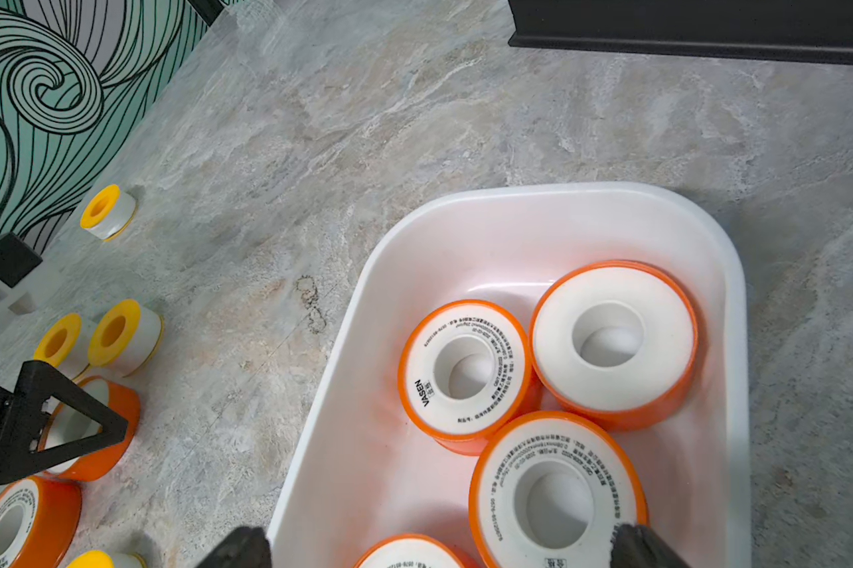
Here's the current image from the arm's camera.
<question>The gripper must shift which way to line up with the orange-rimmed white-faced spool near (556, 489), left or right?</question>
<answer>To grasp the orange-rimmed white-faced spool near (556, 489), the jaws have to slide right.</answer>
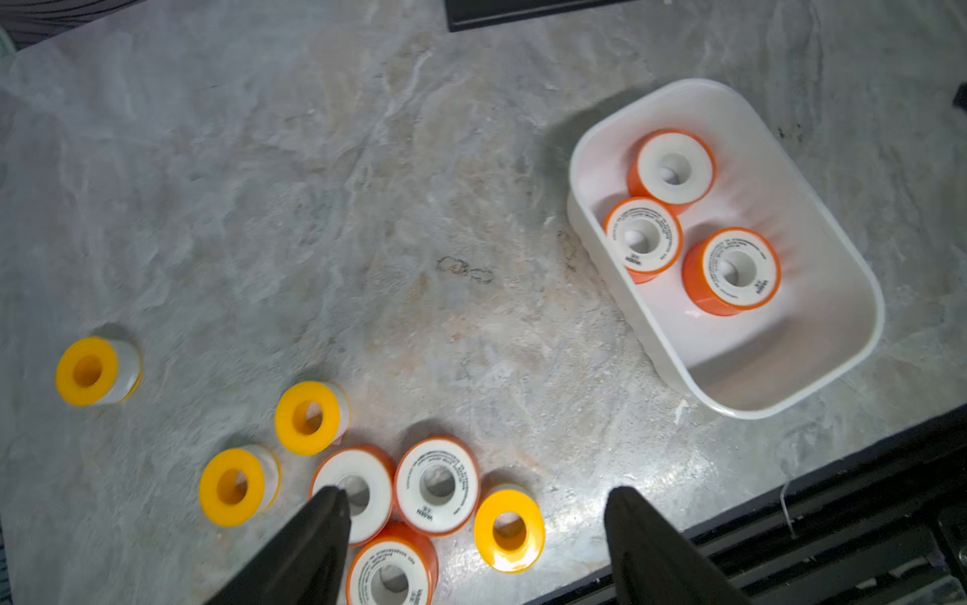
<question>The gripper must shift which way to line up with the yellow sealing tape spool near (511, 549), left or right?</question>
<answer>To grasp the yellow sealing tape spool near (511, 549), the jaws have to slide right.</answer>
